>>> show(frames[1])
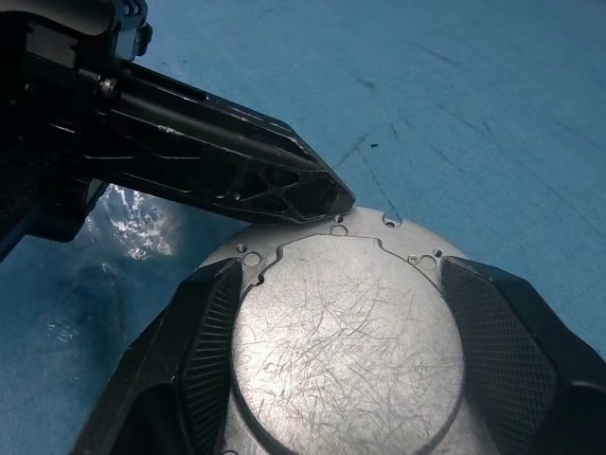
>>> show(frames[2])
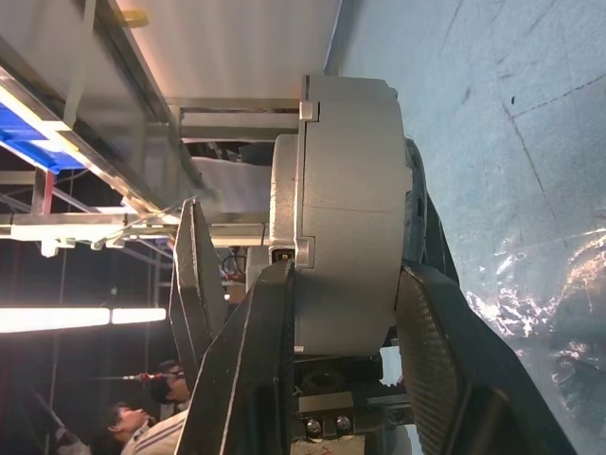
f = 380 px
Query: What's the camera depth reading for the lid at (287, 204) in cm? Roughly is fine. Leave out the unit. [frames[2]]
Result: 10
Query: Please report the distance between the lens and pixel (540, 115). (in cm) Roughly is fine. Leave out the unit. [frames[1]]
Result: 21
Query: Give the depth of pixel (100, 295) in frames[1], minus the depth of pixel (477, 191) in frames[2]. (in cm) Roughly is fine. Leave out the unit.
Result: -11
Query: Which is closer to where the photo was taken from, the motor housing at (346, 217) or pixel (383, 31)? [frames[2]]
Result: motor housing at (346, 217)
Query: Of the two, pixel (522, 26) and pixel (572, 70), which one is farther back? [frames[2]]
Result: pixel (522, 26)
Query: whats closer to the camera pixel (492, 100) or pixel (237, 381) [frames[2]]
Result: pixel (237, 381)
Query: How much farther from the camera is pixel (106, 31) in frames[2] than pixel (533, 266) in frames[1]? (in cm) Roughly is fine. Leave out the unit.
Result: 47
